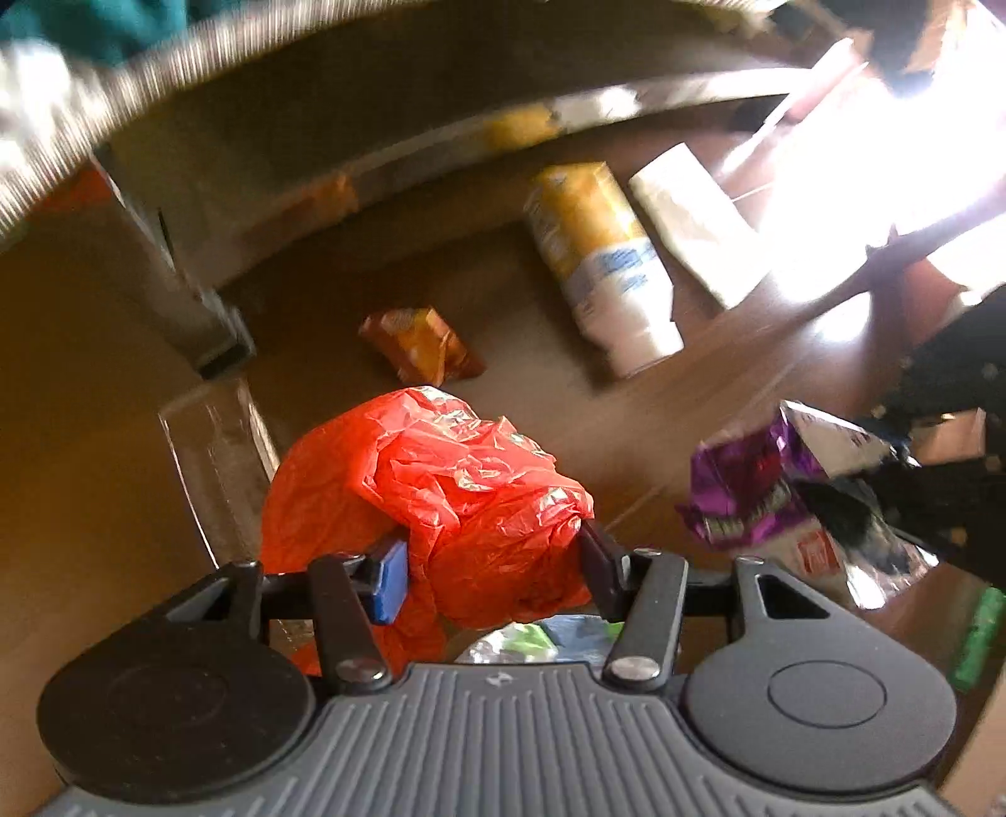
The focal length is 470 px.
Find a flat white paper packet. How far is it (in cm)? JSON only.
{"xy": [692, 220], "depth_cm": 30.9}
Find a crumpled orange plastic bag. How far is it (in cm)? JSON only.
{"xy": [441, 497], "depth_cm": 11.9}
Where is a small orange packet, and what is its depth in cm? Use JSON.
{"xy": [419, 346], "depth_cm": 24.3}
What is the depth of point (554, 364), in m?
0.272
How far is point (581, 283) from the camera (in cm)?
25.7
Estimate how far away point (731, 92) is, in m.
0.287
